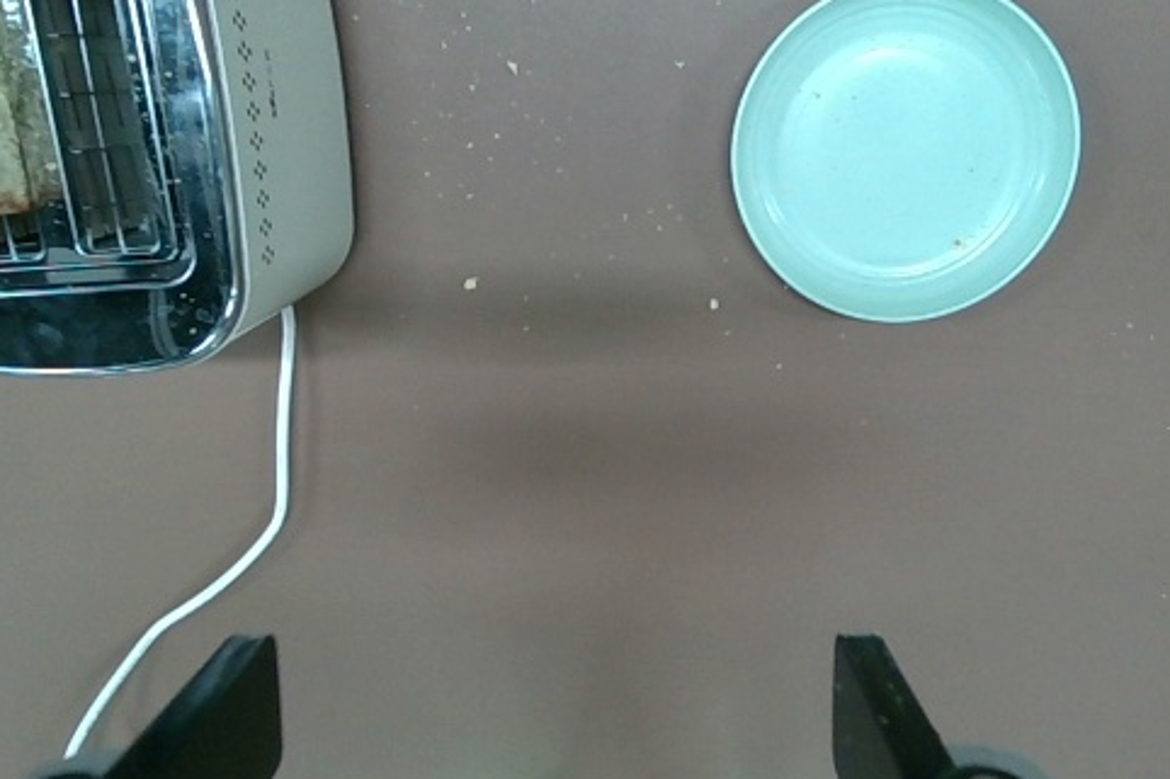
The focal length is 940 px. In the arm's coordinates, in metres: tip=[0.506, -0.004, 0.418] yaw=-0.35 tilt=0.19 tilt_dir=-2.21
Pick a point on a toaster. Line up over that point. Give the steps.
Toaster: at (248, 74)
Going straight down, the gripper lands at: (638, 217)
Error right in the picture ≈ -0.169 m
Error up in the picture ≈ 0.094 m
Picture right, in the arm's axes = (cos(yaw), sin(yaw)) = (cos(-0.35), sin(-0.35)) = (0.939, -0.343)
Picture up, in the arm's axes = (-sin(yaw), cos(yaw)) = (0.343, 0.939)
Move = error right · picture right + error up · picture up = -0.169 · (0.939, -0.343) + 0.094 · (0.343, 0.939) = (-0.126, 0.146) m
Target = tip + move = (0.506, -0.004) + (-0.126, 0.146) = (0.380, 0.142) m
Distance to move = √((-0.126)² + 0.146²) = 0.193 m
Lined up before moving (within 0.02 m)? 0.193 ≥ 0.02, so no
